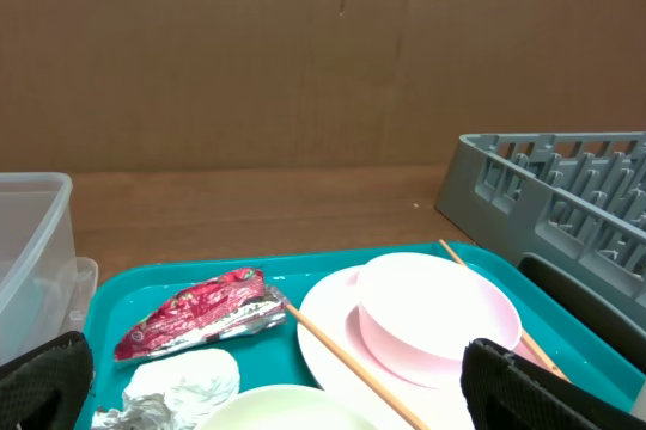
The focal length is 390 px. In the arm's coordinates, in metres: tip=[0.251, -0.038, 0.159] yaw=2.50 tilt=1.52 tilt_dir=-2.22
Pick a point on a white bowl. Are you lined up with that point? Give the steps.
White bowl: at (273, 406)
Going straight down, the gripper lands: below the picture
Offset right in the picture ≈ 0.007 m
Offset up in the picture ≈ 0.071 m
Picture right, in the arm's axes = (cos(yaw), sin(yaw)) = (cos(2.50), sin(2.50)) = (-0.801, 0.598)
Picture up, in the arm's axes = (-sin(yaw), cos(yaw)) = (-0.598, -0.801)
Move = offset right * picture right + offset up * picture up = 0.007 * (-0.801, 0.598) + 0.071 * (-0.598, -0.801) = (-0.048, -0.053) m
Goal = tip + move = (0.251, -0.038) + (-0.048, -0.053) = (0.203, -0.091) m
Length of the move = sqrt((-0.048)^2 + (-0.053)^2) = 0.072 m
Lined up (within 0.02 m)? 0.072 >= 0.02, so no
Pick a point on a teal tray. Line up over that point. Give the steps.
Teal tray: at (268, 354)
Going straight down, the gripper lands: below the picture
Offset right in the picture ≈ 0.005 m
Offset up in the picture ≈ 0.146 m
Picture right, in the arm's axes = (cos(yaw), sin(yaw)) = (cos(2.50), sin(2.50)) = (-0.801, 0.598)
Picture up, in the arm's axes = (-sin(yaw), cos(yaw)) = (-0.598, -0.801)
Move = offset right * picture right + offset up * picture up = 0.005 * (-0.801, 0.598) + 0.146 * (-0.598, -0.801) = (-0.091, -0.114) m
Goal = tip + move = (0.251, -0.038) + (-0.091, -0.114) = (0.160, -0.152) m
Length of the move = sqrt((-0.091)^2 + (-0.114)^2) = 0.146 m
Already lined up (within 0.02 m)? 0.146 >= 0.02, so no
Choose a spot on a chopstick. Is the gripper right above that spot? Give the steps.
Chopstick: at (529, 342)
Going straight down, the gripper lands: below the picture
Offset right in the picture ≈ 0.207 m
Offset up in the picture ≈ 0.149 m
Picture right, in the arm's axes = (cos(yaw), sin(yaw)) = (cos(2.50), sin(2.50)) = (-0.801, 0.598)
Picture up, in the arm's axes = (-sin(yaw), cos(yaw)) = (-0.598, -0.801)
Move = offset right * picture right + offset up * picture up = 0.207 * (-0.801, 0.598) + 0.149 * (-0.598, -0.801) = (-0.255, 0.004) m
Goal = tip + move = (0.251, -0.038) + (-0.255, 0.004) = (-0.004, -0.034) m
Length of the move = sqrt((-0.255)^2 + 0.004^2) = 0.255 m
Lined up (within 0.02 m)? 0.255 >= 0.02, so no
